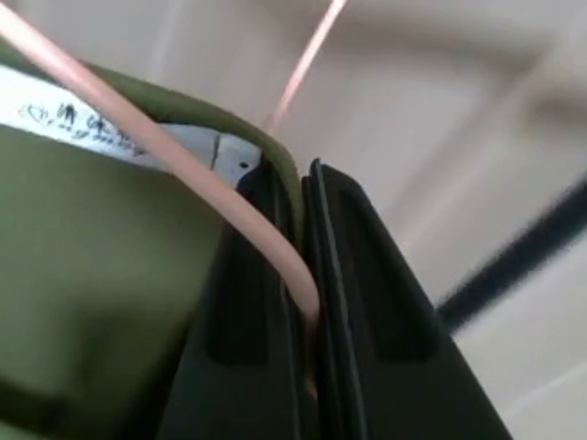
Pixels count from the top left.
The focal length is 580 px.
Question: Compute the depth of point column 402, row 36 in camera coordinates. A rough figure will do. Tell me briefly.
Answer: Approximately 16 inches.

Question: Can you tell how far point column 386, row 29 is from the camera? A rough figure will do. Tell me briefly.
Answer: Close to 16 inches.

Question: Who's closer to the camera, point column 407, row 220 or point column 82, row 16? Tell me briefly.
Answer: Point column 82, row 16, it seems.

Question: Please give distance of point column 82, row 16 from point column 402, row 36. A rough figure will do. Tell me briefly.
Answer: I get 9 inches.

